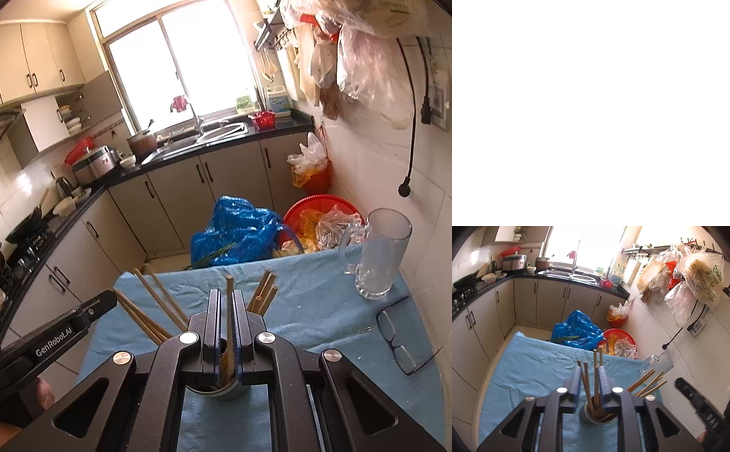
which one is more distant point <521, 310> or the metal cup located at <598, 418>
Point <521, 310>
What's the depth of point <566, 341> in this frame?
~63.6 cm
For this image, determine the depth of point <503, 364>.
~27.8 cm
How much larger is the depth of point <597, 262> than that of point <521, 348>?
~99.7 cm
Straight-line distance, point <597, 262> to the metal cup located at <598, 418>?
~183.6 cm
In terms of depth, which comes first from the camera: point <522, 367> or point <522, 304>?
Point <522, 367>
